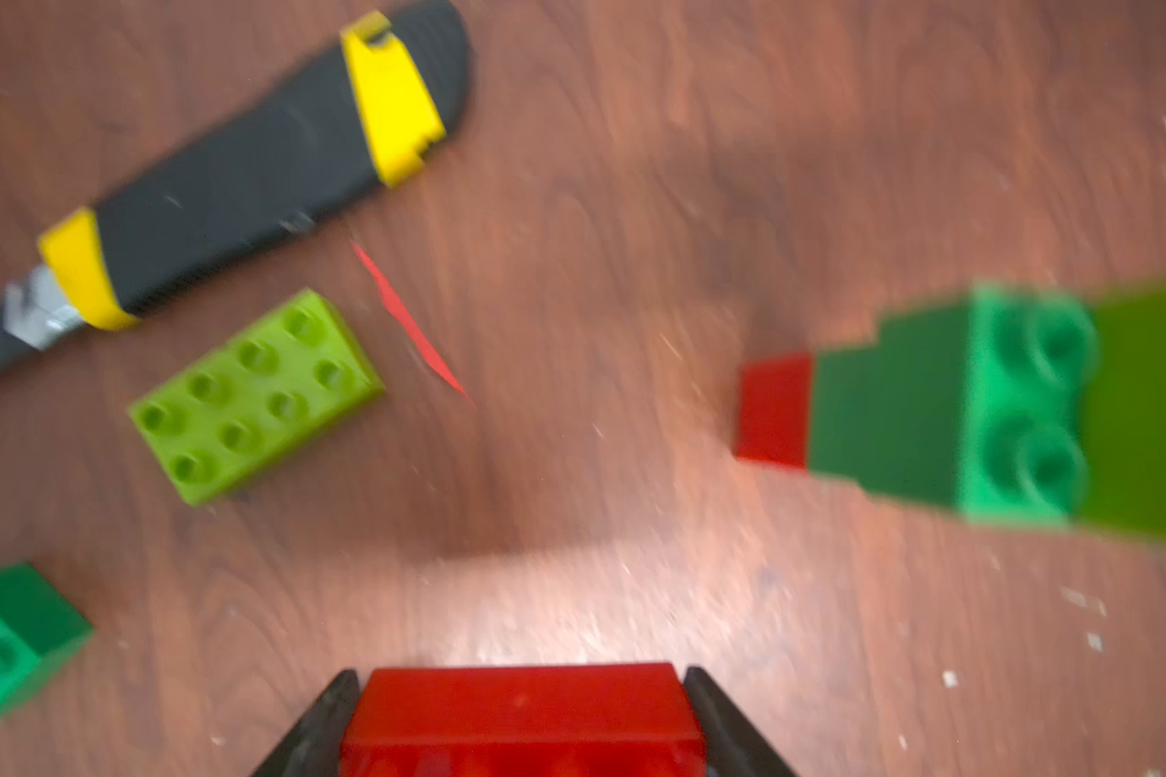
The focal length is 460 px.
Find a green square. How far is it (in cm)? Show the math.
Location: (292, 373)
Edge pixels: (158, 460), (352, 336)
Size in pixels = sqrt((352 - 158)^2 + (460 - 336)^2) = 230 px
Actual size: about 6.6 cm
Depth = focal length * actual size / size in pixels = 460 * 6.6 / 230 = 13.2 cm
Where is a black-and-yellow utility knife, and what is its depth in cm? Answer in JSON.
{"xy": [346, 123], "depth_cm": 13.8}
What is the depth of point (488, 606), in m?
0.161
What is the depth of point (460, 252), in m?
0.157
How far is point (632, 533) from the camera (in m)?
0.163
